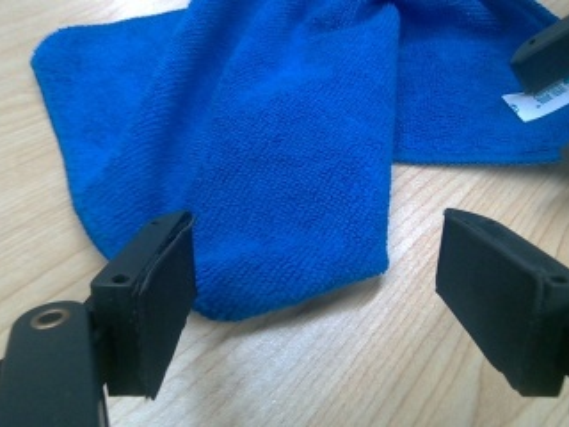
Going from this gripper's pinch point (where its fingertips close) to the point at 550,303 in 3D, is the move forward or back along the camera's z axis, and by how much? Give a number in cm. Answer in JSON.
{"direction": "back", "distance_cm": 4.8}

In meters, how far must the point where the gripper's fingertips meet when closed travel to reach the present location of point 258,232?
0.032

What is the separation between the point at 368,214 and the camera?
0.460 feet

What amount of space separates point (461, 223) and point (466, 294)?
0.016 metres

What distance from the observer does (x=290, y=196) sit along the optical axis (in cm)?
14.7

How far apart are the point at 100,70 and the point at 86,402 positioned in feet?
0.622

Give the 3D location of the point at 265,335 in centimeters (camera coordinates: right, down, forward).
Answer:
(-0.6, 4.0, 12.5)

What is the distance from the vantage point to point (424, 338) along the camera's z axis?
126mm

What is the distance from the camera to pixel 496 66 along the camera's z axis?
20.0 centimetres

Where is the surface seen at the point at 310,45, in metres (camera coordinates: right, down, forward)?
(0.013, -0.086, 0.198)

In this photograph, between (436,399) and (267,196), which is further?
(267,196)

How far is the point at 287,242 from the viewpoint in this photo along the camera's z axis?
13.7 centimetres

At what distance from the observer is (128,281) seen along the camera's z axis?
2.58 inches

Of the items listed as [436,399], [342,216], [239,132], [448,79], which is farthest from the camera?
[448,79]

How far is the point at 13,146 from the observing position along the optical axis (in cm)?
16.9

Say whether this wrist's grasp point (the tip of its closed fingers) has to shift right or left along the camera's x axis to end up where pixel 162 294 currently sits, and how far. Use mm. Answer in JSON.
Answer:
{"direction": "left", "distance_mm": 31}

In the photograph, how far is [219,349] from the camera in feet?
0.402

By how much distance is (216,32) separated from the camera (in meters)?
0.184

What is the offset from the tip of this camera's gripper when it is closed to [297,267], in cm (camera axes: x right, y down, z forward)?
(-0.3, 1.1, 1.5)

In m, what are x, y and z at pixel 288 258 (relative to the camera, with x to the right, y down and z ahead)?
(0.001, 0.015, 0.131)

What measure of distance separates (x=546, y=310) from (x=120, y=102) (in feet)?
0.598

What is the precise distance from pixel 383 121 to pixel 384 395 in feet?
0.346

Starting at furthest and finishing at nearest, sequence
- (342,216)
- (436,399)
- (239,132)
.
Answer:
(239,132) > (342,216) > (436,399)

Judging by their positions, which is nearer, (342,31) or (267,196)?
(267,196)

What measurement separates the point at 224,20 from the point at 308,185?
0.331 ft

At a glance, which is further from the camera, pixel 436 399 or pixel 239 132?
pixel 239 132

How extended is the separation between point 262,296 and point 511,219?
0.102 metres
